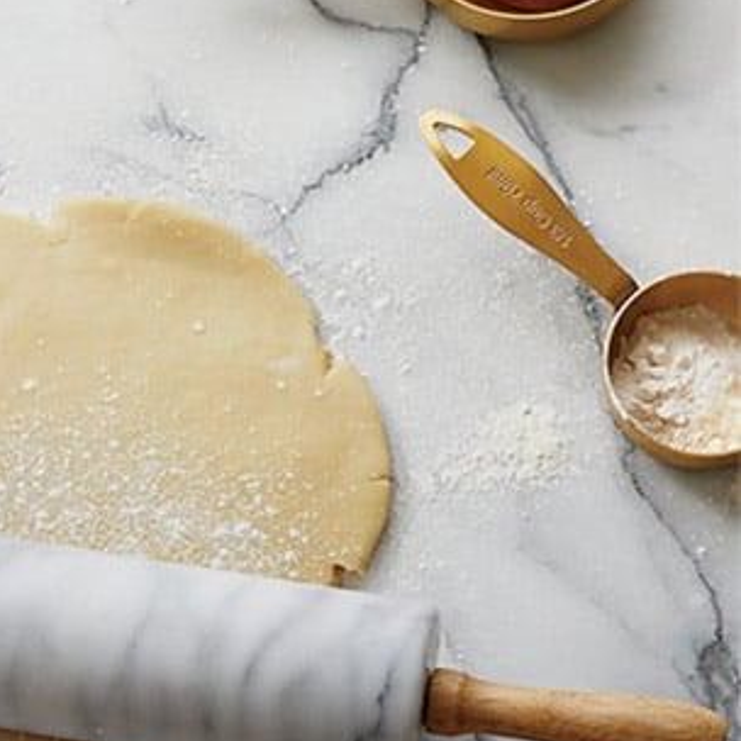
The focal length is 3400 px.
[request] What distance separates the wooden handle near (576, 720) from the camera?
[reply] 108.7 centimeters
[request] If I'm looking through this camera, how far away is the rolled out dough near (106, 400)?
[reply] 116.0 centimeters
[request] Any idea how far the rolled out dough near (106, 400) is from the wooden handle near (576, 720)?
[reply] 19.7 centimeters
